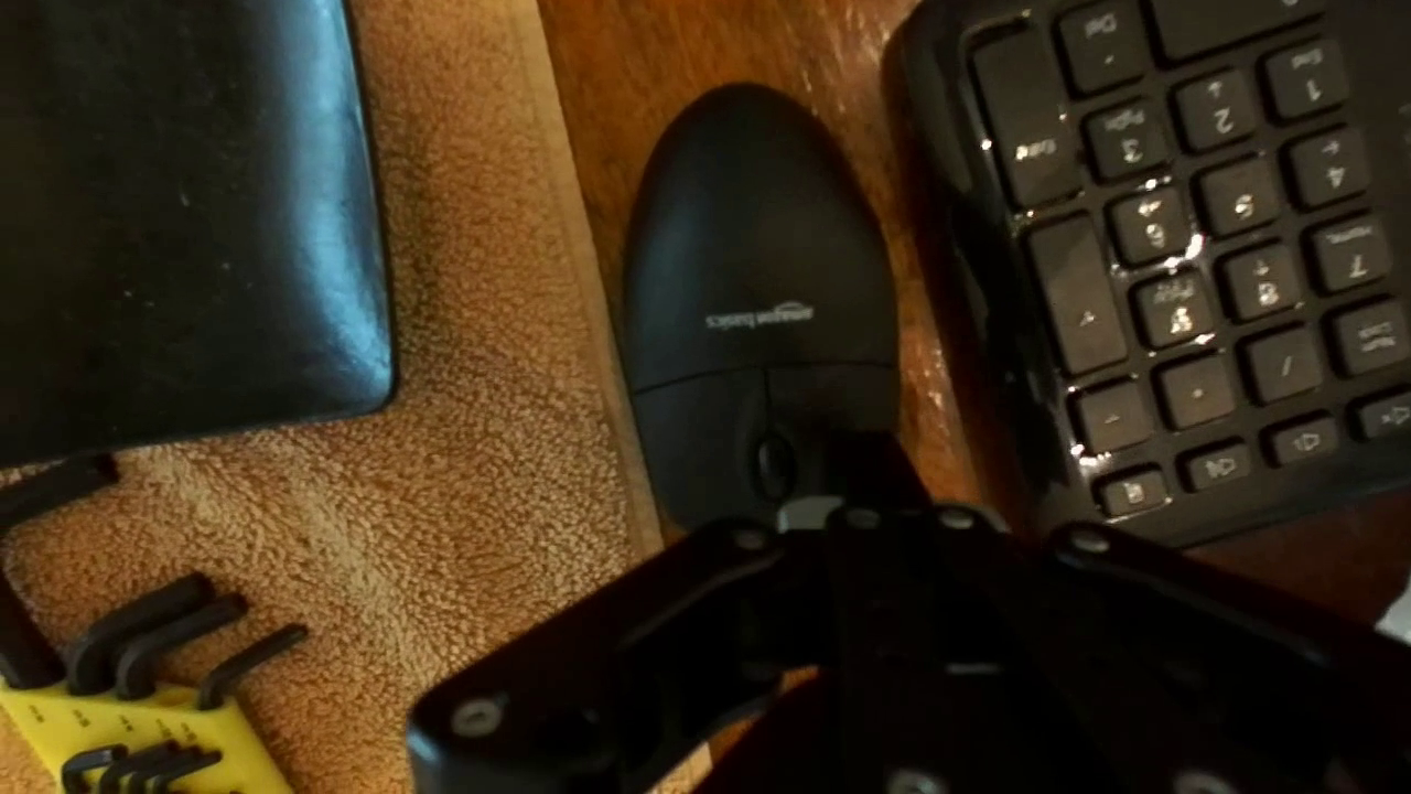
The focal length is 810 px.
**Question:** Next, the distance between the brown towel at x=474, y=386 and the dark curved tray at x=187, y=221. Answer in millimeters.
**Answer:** 71 mm.

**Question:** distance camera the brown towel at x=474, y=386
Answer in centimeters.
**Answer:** 19.8 cm.

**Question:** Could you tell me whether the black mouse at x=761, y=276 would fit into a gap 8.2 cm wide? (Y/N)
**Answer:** Y.

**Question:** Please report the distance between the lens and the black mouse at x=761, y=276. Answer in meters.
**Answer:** 0.167 m.

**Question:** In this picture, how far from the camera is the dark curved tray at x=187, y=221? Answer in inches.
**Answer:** 7.1 in.

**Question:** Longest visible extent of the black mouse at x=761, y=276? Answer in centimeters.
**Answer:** 9.3 cm.

